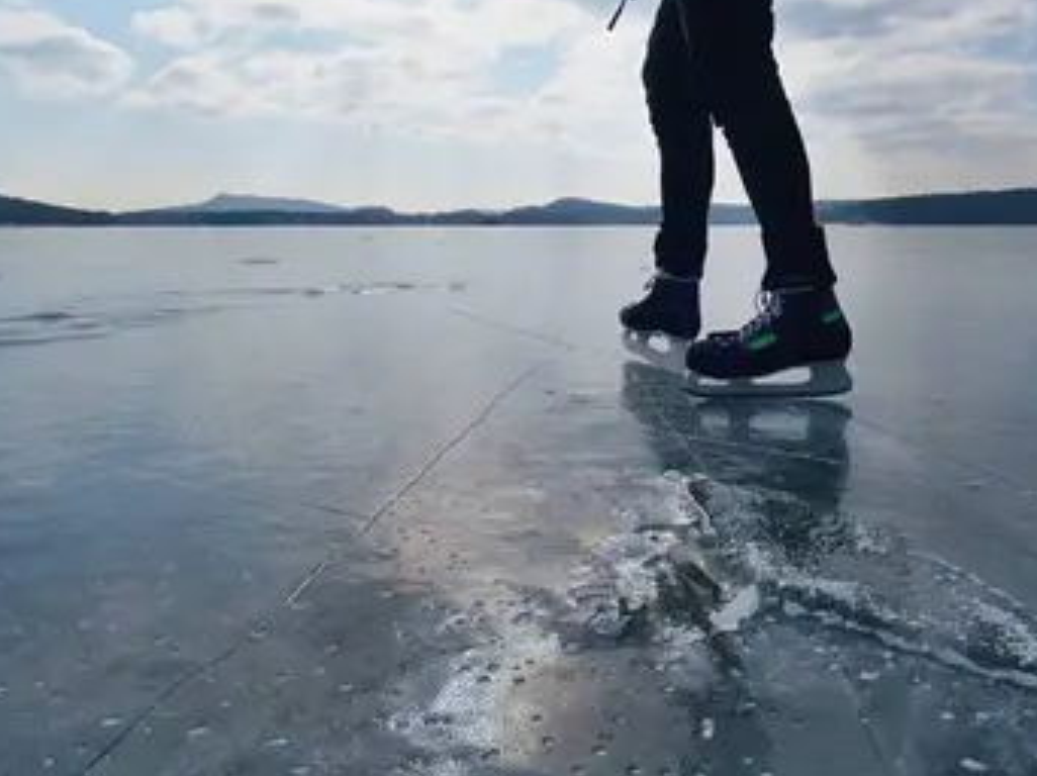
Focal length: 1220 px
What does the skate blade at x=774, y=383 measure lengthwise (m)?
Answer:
0.28 meters.
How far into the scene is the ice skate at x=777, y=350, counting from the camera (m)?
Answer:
1.99 meters.
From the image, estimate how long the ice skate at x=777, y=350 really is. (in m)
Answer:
0.29 meters.
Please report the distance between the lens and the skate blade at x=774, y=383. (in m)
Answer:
2.02 meters.
